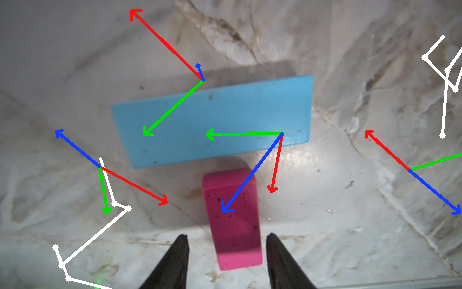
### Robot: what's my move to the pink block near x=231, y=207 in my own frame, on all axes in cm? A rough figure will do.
Measured from the fingertips in the gripper frame, the pink block near x=231, y=207 lies 0 centimeters right, 2 centimeters up and 0 centimeters forward.

